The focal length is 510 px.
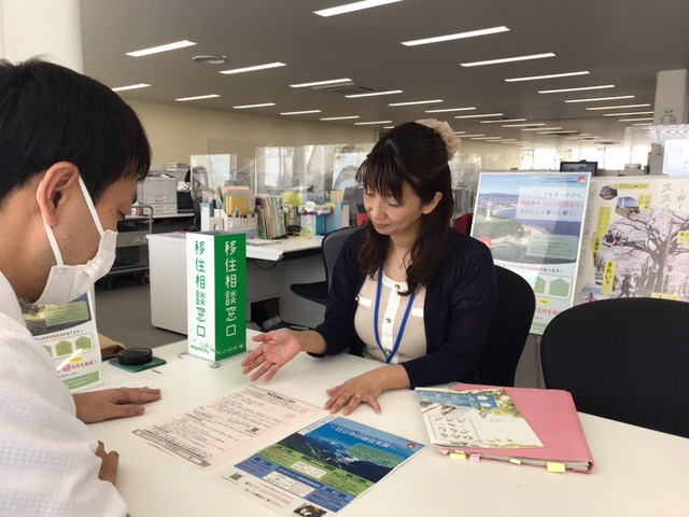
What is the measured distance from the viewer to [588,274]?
2307 mm

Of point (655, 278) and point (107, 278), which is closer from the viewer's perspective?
point (655, 278)

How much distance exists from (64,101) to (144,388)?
745mm

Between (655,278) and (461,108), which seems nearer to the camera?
(655,278)

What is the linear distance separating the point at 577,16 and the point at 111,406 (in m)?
5.61

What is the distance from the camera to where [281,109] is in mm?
12492

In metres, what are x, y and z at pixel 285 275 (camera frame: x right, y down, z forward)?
(-0.53, 0.15, 4.62)

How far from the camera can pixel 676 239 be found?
6.90ft

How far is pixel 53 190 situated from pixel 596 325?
50.9 inches

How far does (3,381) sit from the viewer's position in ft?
1.63

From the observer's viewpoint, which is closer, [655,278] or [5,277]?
[5,277]

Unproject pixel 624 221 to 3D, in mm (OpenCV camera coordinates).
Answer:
(1223, -162, 2232)

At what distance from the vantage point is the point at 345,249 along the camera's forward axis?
66.6 inches

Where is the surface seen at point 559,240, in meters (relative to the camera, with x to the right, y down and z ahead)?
(0.99, -0.08, 2.36)

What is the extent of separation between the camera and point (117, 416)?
1.06 m

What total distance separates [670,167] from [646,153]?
4135mm

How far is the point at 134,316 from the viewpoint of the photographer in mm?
4809

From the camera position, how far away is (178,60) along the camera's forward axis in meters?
7.50

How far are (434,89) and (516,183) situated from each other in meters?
7.33

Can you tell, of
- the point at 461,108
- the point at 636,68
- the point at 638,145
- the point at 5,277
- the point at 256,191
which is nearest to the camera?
the point at 5,277

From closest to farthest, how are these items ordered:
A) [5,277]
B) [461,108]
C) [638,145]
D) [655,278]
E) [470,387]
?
[5,277] < [470,387] < [655,278] < [638,145] < [461,108]

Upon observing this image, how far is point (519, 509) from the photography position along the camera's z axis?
2.58 ft

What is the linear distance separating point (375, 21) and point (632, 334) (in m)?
4.84
